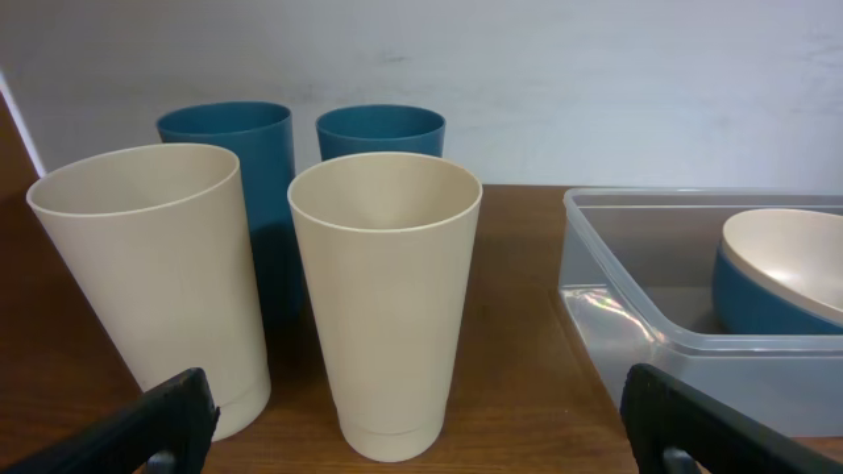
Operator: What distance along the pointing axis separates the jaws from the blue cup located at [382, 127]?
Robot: 26.6 cm
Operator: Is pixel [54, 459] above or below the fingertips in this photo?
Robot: below
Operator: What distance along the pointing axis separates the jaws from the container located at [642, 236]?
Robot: 27.9 cm
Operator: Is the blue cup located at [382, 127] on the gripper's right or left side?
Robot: left
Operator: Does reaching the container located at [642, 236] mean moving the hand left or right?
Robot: right
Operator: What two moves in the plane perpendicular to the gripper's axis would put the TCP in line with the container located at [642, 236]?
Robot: 20.0 cm to the right; 9.7 cm down
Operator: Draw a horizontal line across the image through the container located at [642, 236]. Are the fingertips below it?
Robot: yes
